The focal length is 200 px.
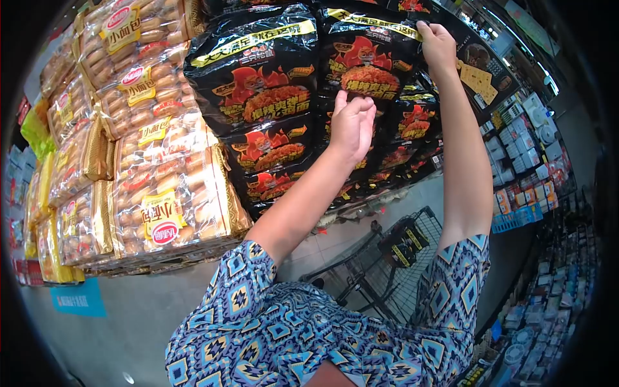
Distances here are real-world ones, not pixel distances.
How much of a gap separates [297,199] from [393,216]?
1720 mm

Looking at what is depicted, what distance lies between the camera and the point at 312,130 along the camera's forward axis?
1.373 ft

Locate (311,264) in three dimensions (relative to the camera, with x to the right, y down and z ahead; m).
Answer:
(0.030, 0.542, 1.440)

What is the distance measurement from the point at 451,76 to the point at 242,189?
1.734ft

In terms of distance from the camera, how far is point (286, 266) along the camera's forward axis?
1398 mm

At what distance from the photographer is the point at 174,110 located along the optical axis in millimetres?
394

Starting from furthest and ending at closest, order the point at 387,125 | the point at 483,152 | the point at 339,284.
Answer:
the point at 339,284, the point at 387,125, the point at 483,152

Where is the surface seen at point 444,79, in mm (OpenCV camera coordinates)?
(220, -183, 222)

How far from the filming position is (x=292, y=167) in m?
0.470

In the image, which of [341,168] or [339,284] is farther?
[339,284]

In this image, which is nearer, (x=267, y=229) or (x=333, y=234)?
(x=267, y=229)

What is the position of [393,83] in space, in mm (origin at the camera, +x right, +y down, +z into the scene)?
(168, -214, 320)

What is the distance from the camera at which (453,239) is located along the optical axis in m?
0.229

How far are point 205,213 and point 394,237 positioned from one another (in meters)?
0.997

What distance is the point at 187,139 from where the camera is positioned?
41.1cm

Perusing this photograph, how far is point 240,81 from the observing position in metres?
0.238

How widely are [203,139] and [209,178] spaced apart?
161 millimetres

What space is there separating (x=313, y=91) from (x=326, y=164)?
0.135 metres

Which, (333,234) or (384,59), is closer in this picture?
(384,59)

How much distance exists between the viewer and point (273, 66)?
234 mm

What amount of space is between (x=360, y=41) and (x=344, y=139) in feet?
0.590

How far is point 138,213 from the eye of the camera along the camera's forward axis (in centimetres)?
30.7

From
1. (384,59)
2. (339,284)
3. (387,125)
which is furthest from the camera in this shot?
(339,284)
